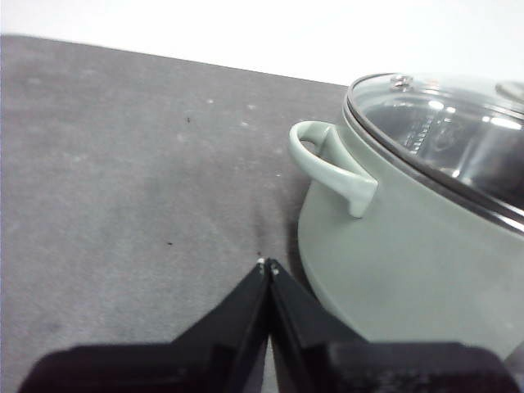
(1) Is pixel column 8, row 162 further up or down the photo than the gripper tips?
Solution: up
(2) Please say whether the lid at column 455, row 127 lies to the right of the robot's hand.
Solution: yes
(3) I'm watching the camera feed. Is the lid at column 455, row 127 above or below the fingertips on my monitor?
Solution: above
